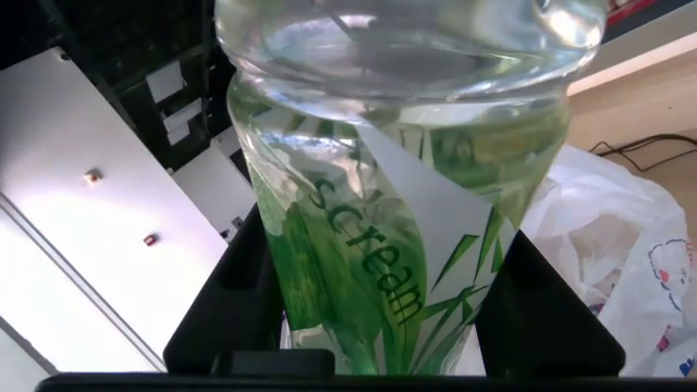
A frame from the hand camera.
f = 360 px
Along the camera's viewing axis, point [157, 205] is 3.17 meters out.
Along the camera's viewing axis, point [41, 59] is 2.96 meters out.
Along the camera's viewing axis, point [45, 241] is 2.80 meters out.
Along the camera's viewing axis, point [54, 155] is 2.91 meters out.
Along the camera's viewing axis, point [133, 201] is 3.10 meters out.
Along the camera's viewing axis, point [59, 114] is 2.95 meters out.
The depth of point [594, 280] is 0.40 meters.
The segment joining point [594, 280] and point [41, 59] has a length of 4.01 meters.
